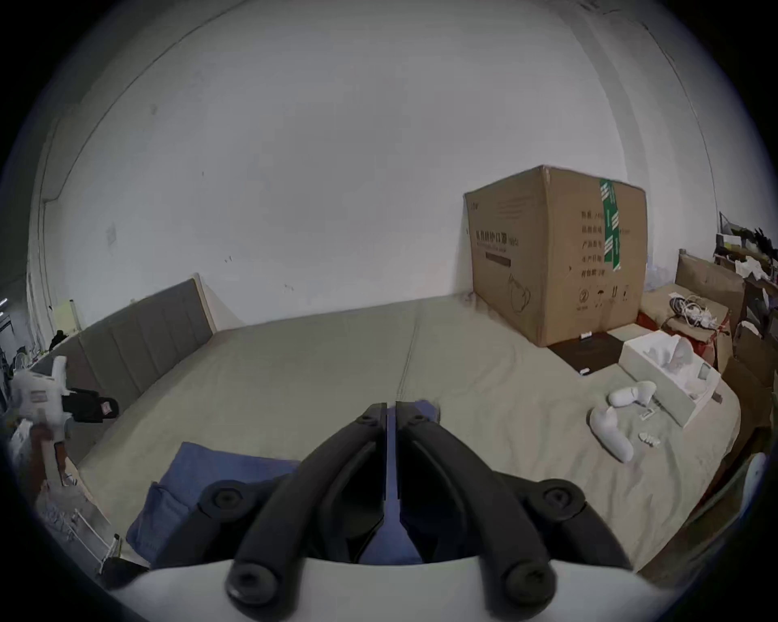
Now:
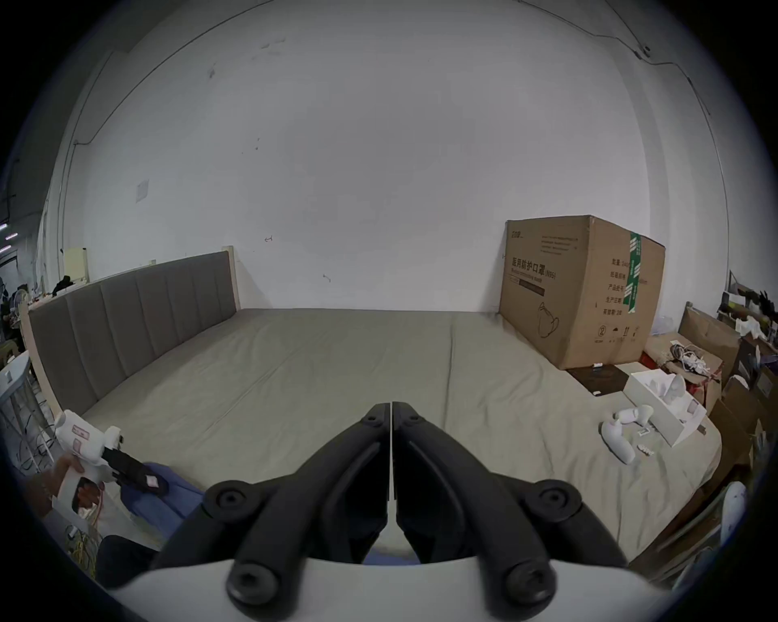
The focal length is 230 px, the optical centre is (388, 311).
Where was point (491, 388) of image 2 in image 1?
[451, 383]
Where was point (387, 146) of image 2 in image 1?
[325, 142]
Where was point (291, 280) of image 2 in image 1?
[257, 295]
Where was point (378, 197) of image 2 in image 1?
[324, 196]
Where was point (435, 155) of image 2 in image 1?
[375, 141]
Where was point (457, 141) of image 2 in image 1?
[397, 121]
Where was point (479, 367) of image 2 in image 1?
[441, 358]
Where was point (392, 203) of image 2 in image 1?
[339, 199]
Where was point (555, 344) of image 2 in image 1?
[530, 319]
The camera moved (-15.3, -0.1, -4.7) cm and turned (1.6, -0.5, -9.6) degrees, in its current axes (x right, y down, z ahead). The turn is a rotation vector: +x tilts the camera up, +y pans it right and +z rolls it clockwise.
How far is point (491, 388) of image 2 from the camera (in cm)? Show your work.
Match in image 1: (451, 383)
Lens distortion: too large to triangulate
Estimated depth ≈ 55.0 cm
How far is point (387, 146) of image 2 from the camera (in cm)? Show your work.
Match in image 1: (325, 142)
Lens distortion: too large to triangulate
Estimated depth ≈ 95.5 cm
